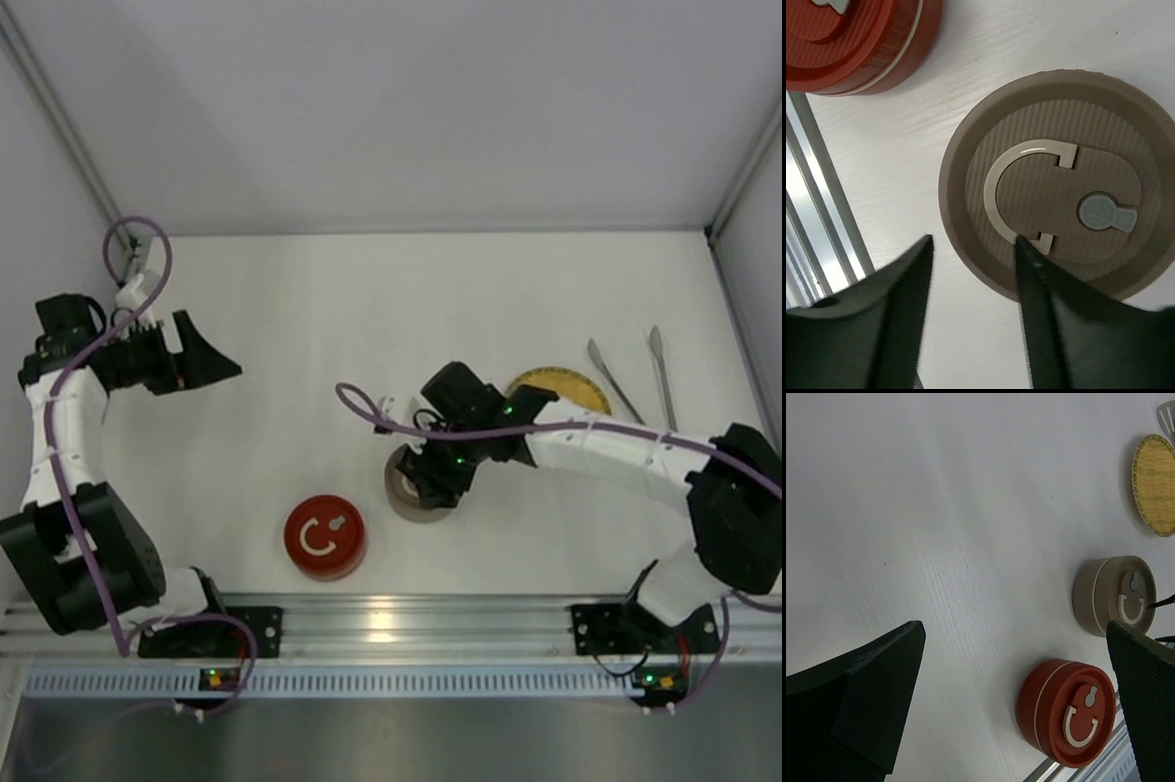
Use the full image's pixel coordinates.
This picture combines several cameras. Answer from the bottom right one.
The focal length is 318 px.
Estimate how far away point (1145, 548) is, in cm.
55.5
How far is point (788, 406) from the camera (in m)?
0.248
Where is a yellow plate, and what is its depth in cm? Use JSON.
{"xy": [1158, 485], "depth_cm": 56.9}
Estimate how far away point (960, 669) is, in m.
0.336
